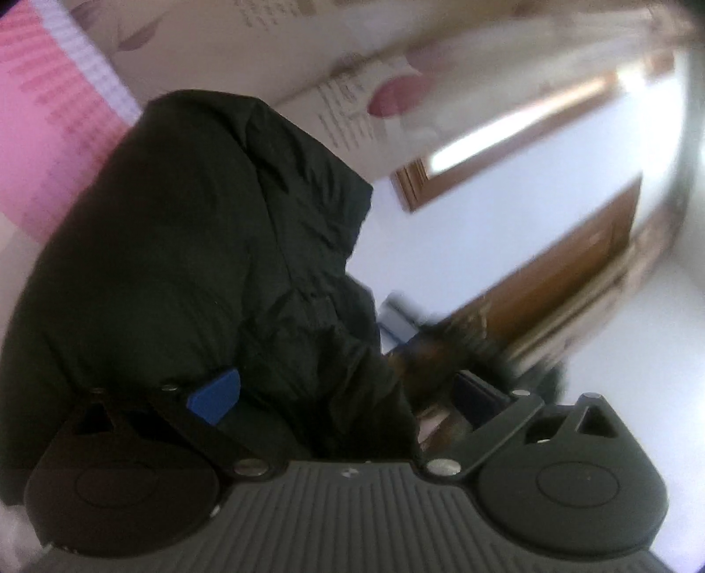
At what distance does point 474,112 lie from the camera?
1.894 feet

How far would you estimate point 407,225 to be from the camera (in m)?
0.781

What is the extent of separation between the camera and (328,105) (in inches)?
18.52

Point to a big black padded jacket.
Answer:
(198, 243)

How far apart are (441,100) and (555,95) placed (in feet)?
1.315

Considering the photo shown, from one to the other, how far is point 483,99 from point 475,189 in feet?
0.871

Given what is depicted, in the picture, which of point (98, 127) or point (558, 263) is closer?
point (98, 127)

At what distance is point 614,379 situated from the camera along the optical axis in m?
1.389

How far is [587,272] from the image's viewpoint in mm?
1378

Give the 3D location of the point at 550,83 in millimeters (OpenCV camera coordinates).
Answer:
(477, -514, 558)

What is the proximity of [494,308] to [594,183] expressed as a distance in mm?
657

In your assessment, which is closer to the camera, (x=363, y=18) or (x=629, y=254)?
(x=363, y=18)

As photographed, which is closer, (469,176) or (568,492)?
(568,492)

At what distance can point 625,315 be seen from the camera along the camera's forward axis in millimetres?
1534

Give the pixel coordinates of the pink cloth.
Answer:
(40, 146)

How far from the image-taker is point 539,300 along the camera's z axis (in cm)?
132.6

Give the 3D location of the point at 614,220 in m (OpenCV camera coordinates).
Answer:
(1.271, -0.370, 1.179)

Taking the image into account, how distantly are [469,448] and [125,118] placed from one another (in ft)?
1.705

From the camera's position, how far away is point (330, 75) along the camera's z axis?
1.507ft
